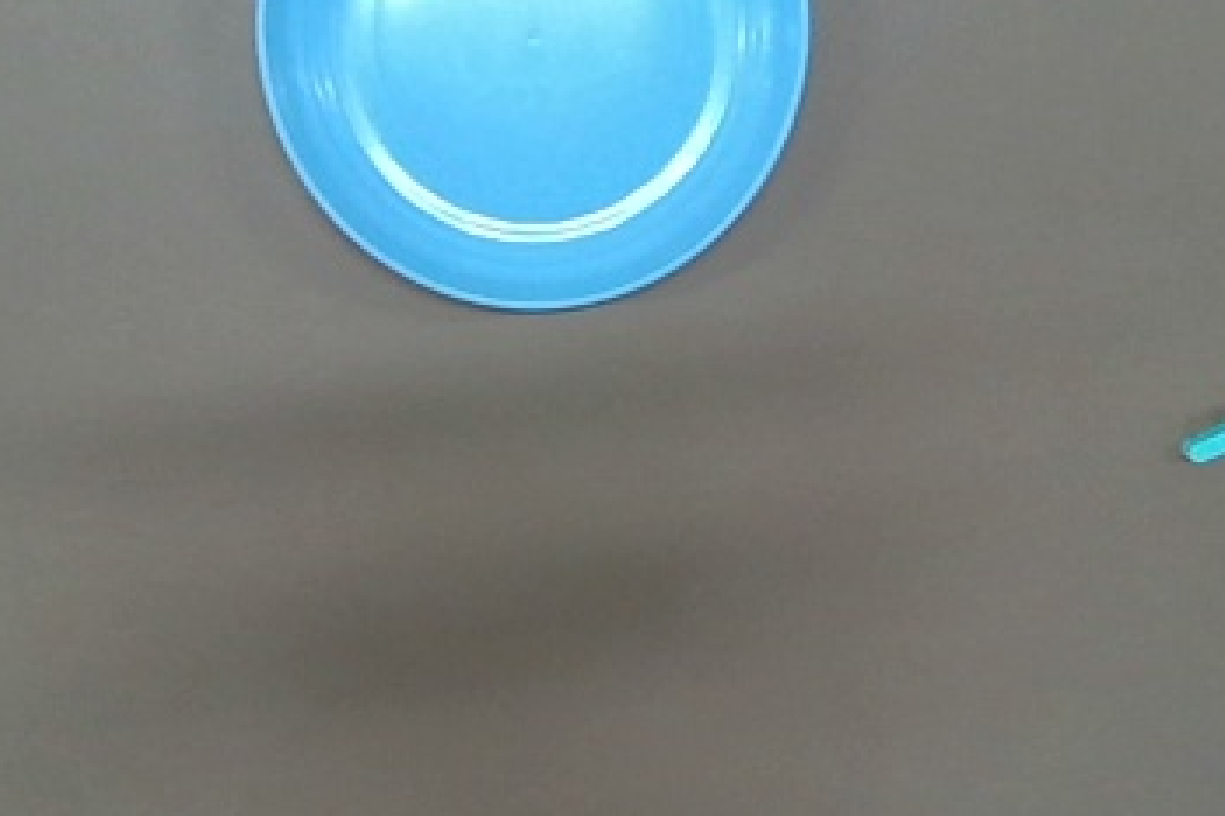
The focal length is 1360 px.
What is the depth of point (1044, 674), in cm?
58.0
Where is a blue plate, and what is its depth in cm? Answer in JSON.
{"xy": [533, 5], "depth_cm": 49.9}
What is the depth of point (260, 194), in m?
0.515
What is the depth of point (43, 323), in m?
0.522
